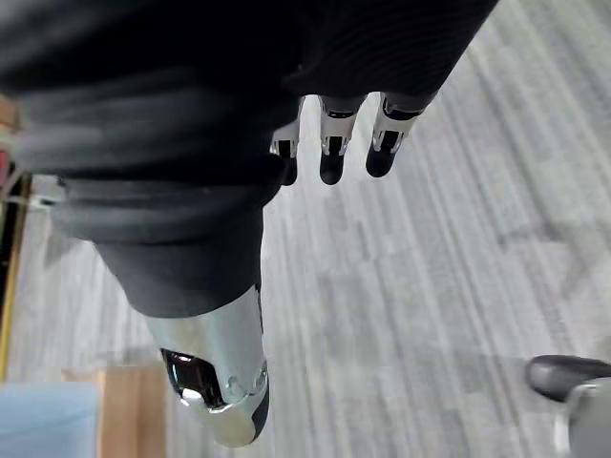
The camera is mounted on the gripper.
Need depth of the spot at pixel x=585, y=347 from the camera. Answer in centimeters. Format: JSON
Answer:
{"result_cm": 42.4}
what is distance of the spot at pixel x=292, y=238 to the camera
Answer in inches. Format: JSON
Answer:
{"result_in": 31.8}
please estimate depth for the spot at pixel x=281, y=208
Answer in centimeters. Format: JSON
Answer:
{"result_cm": 85.4}
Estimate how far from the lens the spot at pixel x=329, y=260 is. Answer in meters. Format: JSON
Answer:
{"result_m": 0.729}
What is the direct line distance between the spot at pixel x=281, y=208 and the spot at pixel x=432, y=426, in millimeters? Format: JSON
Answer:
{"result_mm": 616}
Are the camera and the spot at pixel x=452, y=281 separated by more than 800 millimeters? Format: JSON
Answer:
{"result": false}
